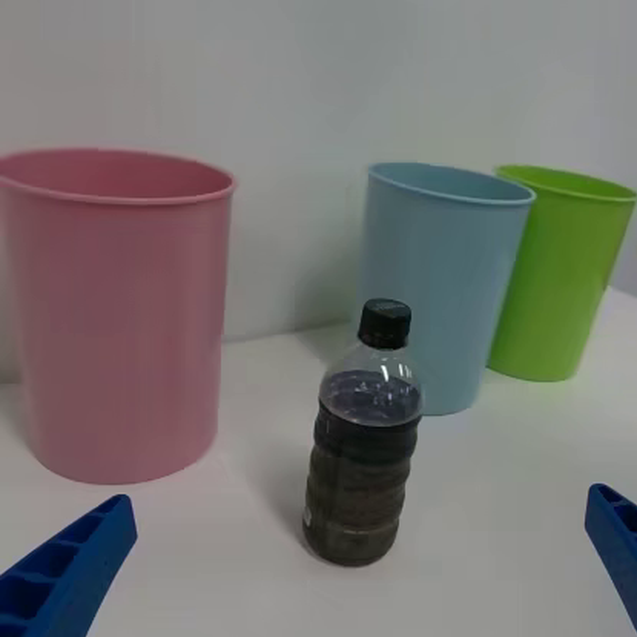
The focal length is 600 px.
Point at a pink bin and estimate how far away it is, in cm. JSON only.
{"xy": [112, 307], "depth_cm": 39.4}
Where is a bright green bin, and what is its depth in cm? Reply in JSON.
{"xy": [561, 269], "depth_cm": 64.9}
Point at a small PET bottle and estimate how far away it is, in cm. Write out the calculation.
Position in the image: (361, 461)
Edges: (315, 426), (416, 440)
Span in the image = √((416 - 315)² + (440 - 426)²) = 102 px
Actual span ≈ 6.5 cm
Distance from the camera = focal length · actual span / span in the image = 600 · 6.5 / 102 = 38.2 cm
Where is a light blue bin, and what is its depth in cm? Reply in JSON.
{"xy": [442, 281], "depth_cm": 54.6}
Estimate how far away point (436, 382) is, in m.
0.593
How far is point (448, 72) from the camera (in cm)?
68.9
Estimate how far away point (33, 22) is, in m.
0.465
